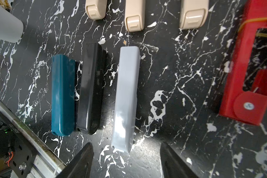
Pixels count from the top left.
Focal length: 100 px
fingertip aim correction toward the red pliers near (233,86) (m; use signs: + is right and up): 0.12, 0.04
camera range to the red pliers near (233,86) (m): 0.11
